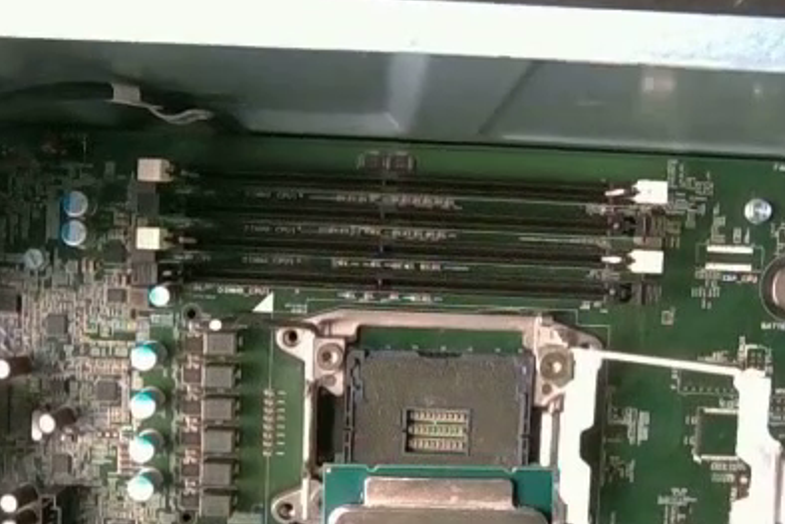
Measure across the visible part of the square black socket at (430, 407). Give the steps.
True span: about 5.9 cm
Endpoints: (346, 406), (531, 410)
Span in the image = sqrt((531 - 346)^2 + (410 - 406)^2) = 185 px
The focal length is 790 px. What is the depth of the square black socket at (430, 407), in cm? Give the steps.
Distance = focal length * true span / span in the image = 790 * 5.9 / 185 = 25.2 cm
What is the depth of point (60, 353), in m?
0.254
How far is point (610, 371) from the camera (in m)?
0.255
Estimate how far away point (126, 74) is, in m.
0.194
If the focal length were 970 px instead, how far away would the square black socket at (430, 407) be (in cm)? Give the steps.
Distance = focal length * true span / span in the image = 970 * 5.9 / 185 = 30.9 cm
